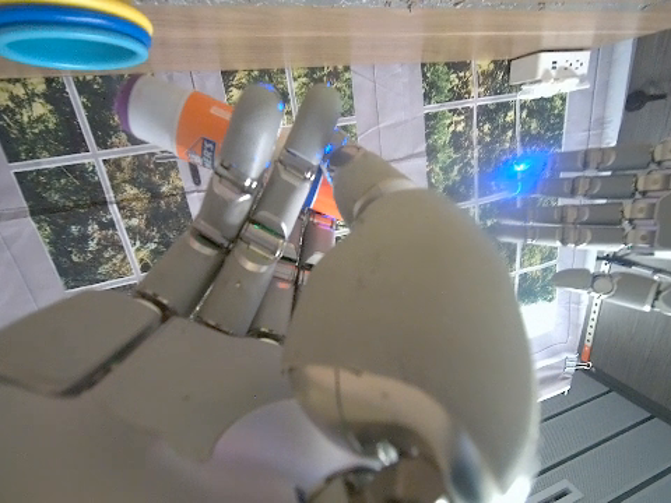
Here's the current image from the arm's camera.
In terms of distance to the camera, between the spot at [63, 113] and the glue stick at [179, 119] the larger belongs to the spot at [63, 113].
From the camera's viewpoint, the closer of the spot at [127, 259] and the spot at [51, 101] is the spot at [51, 101].
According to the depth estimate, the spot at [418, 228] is 2.6in from the camera.
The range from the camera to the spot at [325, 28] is 14.8in.
